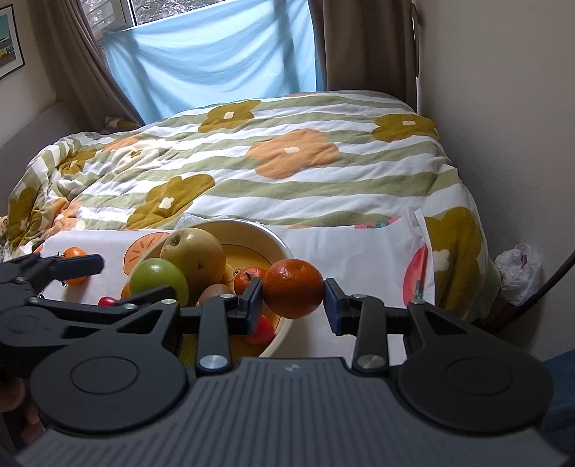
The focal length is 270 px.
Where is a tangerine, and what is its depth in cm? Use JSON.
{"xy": [292, 286], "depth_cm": 12.7}
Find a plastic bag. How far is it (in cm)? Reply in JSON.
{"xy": [518, 265], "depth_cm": 48.6}
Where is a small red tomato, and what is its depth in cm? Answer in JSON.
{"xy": [264, 334], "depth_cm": 21.5}
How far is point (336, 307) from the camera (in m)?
0.104
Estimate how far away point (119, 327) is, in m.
0.067
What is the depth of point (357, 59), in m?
1.129
